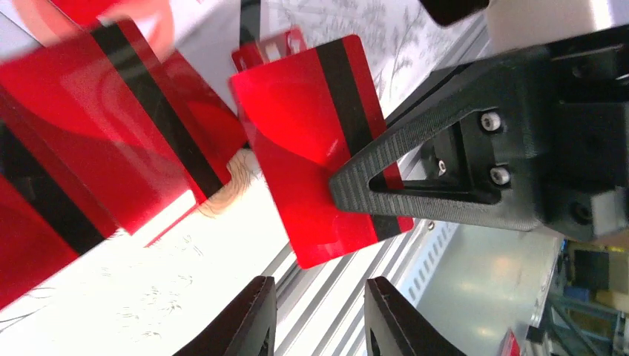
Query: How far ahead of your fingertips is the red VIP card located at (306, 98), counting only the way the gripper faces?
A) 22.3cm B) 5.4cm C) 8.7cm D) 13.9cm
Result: B)
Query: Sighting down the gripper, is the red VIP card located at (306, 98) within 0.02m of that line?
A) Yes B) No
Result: B)
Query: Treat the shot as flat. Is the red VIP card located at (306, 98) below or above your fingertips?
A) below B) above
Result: B)
